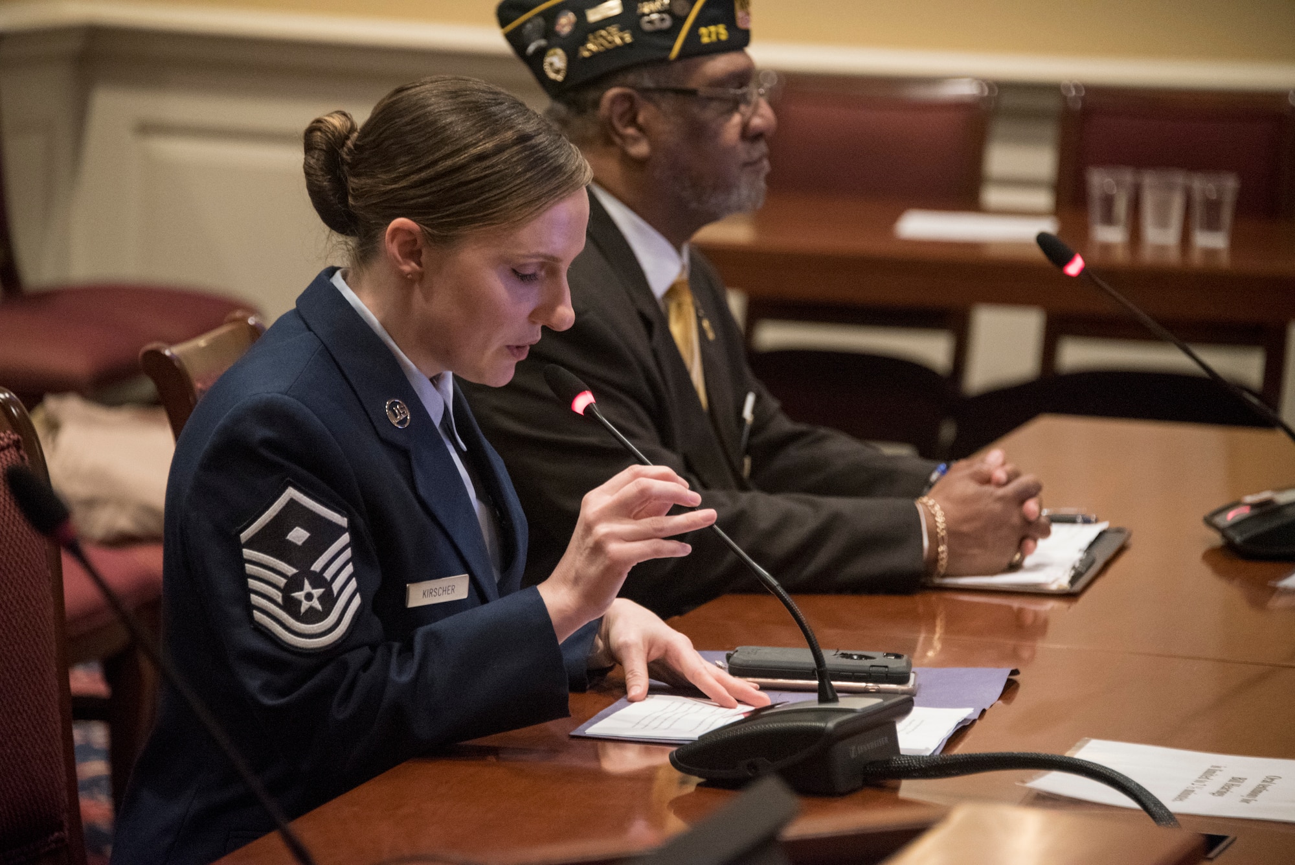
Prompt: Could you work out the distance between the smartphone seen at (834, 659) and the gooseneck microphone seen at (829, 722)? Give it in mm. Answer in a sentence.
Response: The gooseneck microphone seen at (829, 722) lies at a distance from the smartphone seen at (834, 659) of about 244 mm.

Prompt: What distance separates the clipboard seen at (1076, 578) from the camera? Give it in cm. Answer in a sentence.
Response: Seen from the camera, the clipboard seen at (1076, 578) lies at a depth of 209.6 cm.

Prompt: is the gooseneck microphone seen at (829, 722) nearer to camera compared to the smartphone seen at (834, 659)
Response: Yes.

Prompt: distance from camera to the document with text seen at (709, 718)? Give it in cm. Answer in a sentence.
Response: The camera sees the document with text seen at (709, 718) at a depth of 172.0 cm.

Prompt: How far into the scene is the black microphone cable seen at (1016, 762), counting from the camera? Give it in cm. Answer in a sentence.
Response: Looking through the camera, the black microphone cable seen at (1016, 762) is about 156.0 cm away.

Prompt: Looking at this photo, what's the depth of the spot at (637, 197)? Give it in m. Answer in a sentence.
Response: The distance between the lens and the spot at (637, 197) is 2.351 m.

